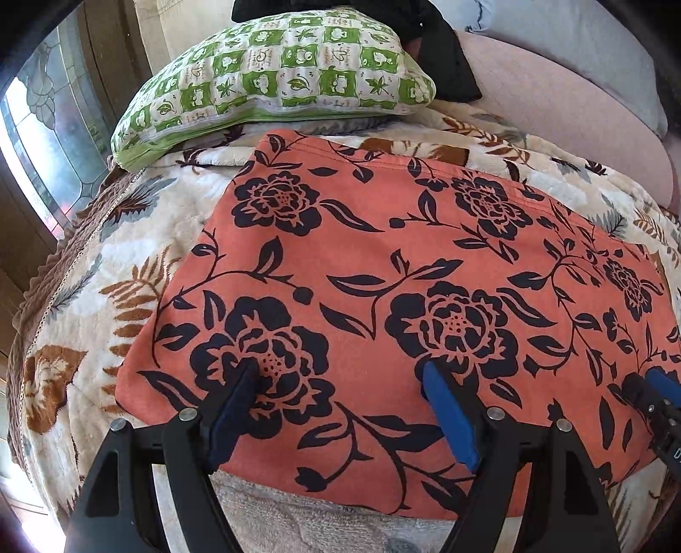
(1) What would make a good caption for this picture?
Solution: A robot gripper reaches toward a piece of floral fabric spread on a patterned blanket.
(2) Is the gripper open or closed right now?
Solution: It looks open, with its fingers spread apart.
(3) distance camera the orange garment at x=383, y=264
Solution: 153 mm.
(4) How much is the distance from the orange garment at x=383, y=264 to the surface at x=547, y=329?
Solution: 111 mm.
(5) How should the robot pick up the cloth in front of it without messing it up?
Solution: It should pinch the cloth gently by an edge and lift slowly so it doesn't bunch up or drag the blanket along.
